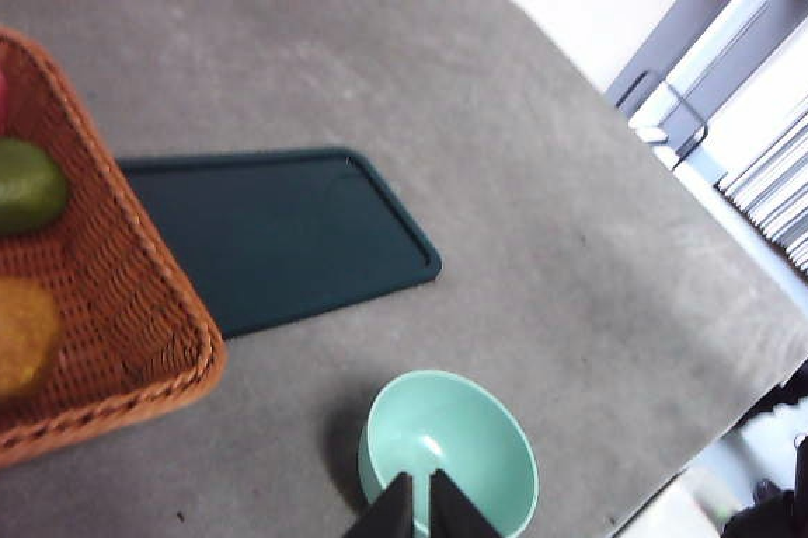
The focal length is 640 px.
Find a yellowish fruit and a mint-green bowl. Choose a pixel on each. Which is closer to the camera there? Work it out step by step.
Yellowish fruit: pixel (4, 336), depth ≈ 30.2 cm
Mint-green bowl: pixel (455, 433), depth ≈ 44.6 cm
Compare the depths: 30.2 < 44.6
Closer to the camera: yellowish fruit
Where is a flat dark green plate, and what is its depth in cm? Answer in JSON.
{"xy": [279, 231], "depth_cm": 50.4}
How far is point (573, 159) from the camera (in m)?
0.86
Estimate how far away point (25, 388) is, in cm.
30.7
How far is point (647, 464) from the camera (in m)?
0.56
